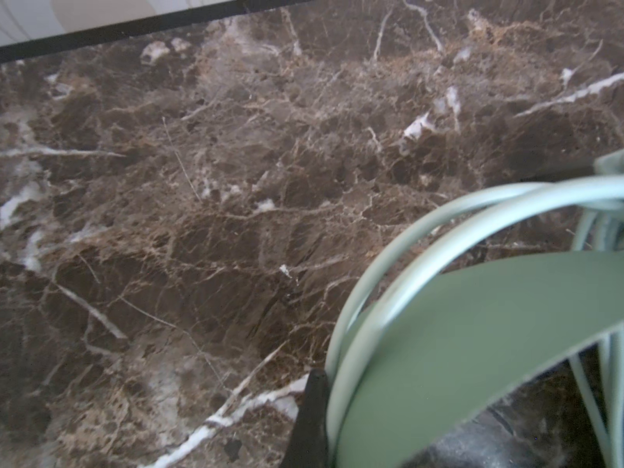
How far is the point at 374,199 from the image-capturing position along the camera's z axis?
5.55 inches

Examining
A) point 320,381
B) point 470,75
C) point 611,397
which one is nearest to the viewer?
point 320,381

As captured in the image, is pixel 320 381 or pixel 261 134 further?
pixel 261 134

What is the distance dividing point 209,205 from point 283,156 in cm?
4.7

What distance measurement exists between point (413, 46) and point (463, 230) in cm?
14.2

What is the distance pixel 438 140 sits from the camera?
0.14m

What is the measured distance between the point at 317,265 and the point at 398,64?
0.402 ft

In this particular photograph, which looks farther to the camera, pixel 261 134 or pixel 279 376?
pixel 261 134

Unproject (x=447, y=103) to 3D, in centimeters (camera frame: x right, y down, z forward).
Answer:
(8.1, -7.2, 14.9)

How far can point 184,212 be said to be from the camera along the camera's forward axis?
0.14 metres

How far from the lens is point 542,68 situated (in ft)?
0.50

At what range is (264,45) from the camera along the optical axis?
0.16 meters

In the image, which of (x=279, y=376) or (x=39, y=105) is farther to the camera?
(x=39, y=105)

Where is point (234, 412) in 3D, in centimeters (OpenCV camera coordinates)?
(-3.6, 7.8, 12.6)

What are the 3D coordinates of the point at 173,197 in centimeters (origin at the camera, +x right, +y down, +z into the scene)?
(-7.2, -1.8, 14.5)

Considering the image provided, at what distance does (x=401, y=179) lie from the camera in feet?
0.47

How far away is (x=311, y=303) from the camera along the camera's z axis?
0.437ft

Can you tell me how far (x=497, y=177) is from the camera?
14.0cm

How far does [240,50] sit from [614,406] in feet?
0.85

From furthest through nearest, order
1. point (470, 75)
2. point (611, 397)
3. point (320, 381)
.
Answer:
point (470, 75) → point (611, 397) → point (320, 381)

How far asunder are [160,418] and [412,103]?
7.88 inches

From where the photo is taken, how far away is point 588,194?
2.47 inches

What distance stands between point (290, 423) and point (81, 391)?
9.8 cm
